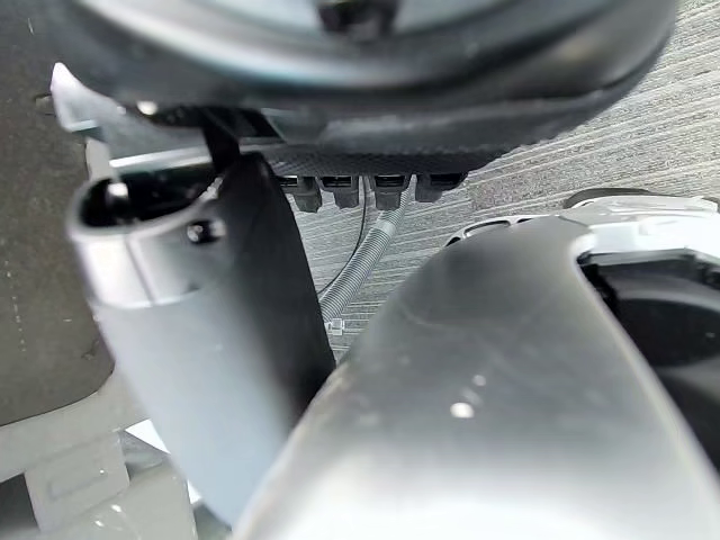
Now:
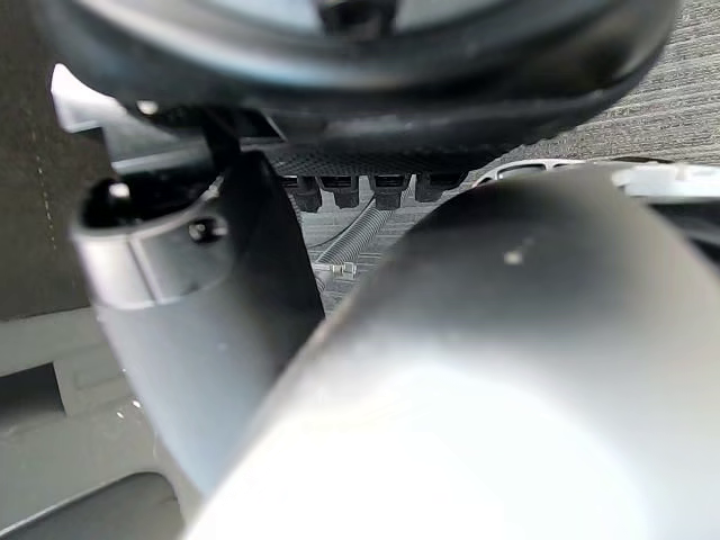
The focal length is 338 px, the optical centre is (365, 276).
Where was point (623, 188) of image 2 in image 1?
[587, 253]
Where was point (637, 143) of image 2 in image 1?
[597, 176]
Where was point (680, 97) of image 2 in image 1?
[629, 130]
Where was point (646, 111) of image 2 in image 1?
[599, 146]
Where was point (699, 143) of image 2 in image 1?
[655, 169]
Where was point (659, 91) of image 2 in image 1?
[609, 127]
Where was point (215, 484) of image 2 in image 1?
out of view
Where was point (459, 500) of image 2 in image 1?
out of view
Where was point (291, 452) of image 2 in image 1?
out of view
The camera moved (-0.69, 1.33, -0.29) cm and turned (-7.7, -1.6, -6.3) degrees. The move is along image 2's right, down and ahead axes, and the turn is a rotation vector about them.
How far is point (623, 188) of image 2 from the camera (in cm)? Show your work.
Same point in image 1: (587, 253)
Lens distortion: small
Corrected for the turn = (587, 253) rotated by (7.7, 1.6, 6.3) degrees = (608, 232)
Parallax in y = 232 - 188 = 44 px
Pixels from centre = 232 - 276 = -44 px
Depth = (focal length · move down - pixels from centre · move ahead) / parallax = (338 · 1.33 - (-44) · (-0.29)) / 44 = (449.54 - 12.76) / 44 = 436.78 / 44 = 9.9 cm
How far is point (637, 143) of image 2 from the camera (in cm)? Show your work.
Same point in image 1: (597, 176)
Lens distortion: small
Corrected for the turn = (597, 176) rotated by (7.7, 1.6, 6.3) degrees = (635, 151)
Parallax in y = 151 - 143 = 8 px, too small to triangulate
Depth ≈ 48.1 cm
